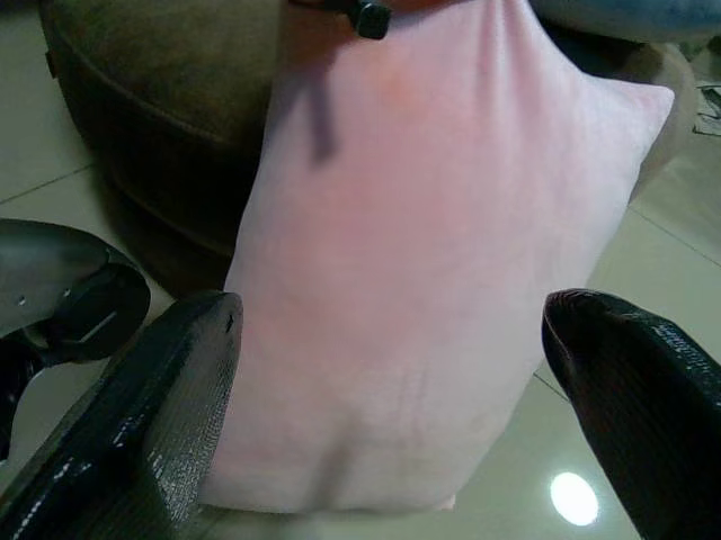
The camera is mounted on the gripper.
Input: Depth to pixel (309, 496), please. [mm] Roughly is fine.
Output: About 309 mm.
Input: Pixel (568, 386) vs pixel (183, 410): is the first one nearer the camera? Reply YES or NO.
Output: NO.
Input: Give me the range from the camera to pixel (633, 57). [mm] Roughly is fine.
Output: About 448 mm.
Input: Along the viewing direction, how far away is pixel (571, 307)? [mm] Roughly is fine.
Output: About 90 mm.
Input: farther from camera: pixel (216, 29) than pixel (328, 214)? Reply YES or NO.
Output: YES.
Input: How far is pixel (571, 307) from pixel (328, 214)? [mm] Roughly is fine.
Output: About 170 mm.
